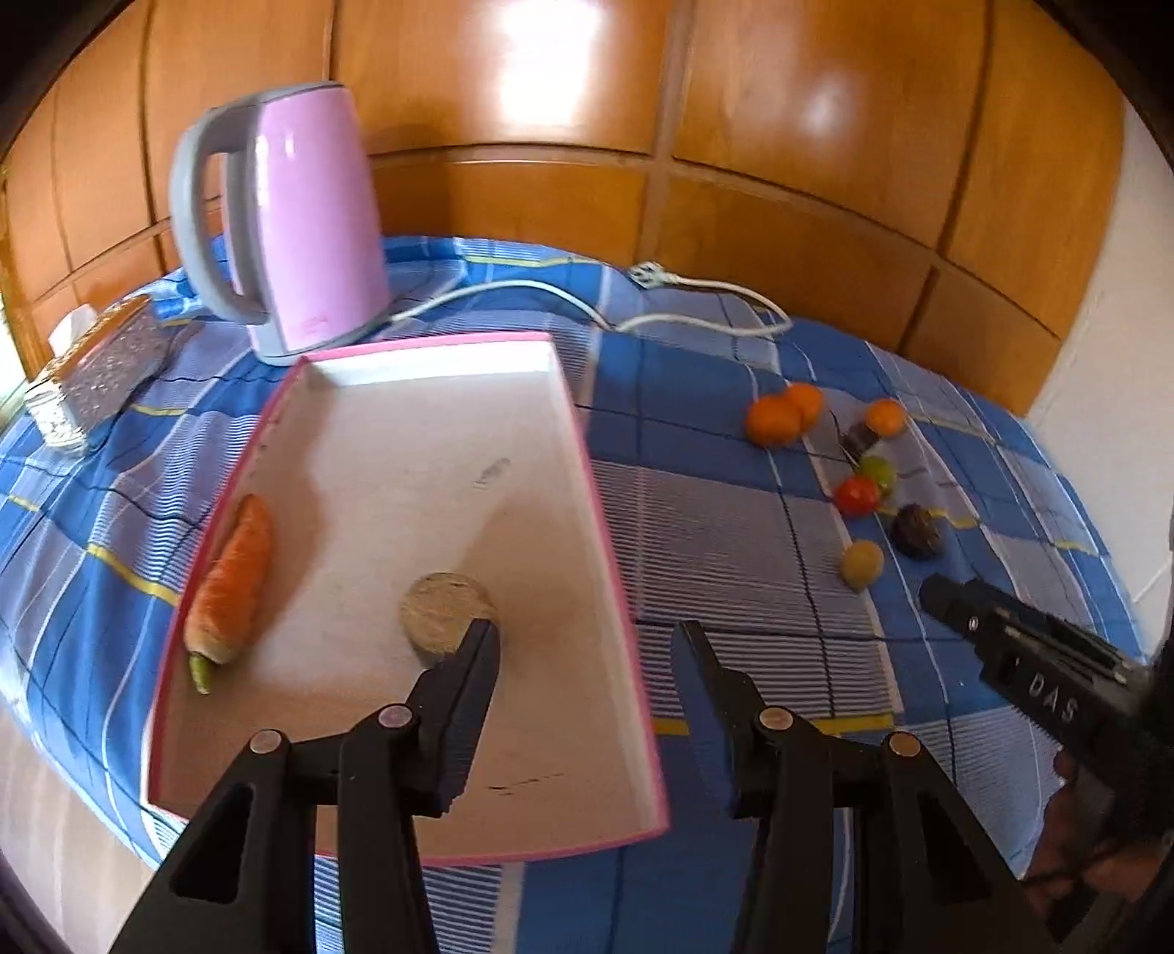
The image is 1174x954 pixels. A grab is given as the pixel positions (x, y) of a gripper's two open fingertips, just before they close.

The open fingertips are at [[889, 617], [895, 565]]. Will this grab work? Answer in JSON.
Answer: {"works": false, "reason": "misses"}

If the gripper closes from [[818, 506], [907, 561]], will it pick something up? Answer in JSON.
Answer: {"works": false, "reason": "misses"}

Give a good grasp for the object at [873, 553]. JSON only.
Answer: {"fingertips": [[831, 540], [886, 596]]}

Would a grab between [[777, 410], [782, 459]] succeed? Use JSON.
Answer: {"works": false, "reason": "blocked"}

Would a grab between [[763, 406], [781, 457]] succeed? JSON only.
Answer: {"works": true}

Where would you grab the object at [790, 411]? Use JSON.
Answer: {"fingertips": [[733, 413], [808, 447]]}

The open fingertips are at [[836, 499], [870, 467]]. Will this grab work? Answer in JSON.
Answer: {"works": true}

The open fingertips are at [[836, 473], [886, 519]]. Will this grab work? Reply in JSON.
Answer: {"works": true}

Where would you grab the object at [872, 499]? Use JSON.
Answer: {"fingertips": [[824, 496], [899, 487]]}

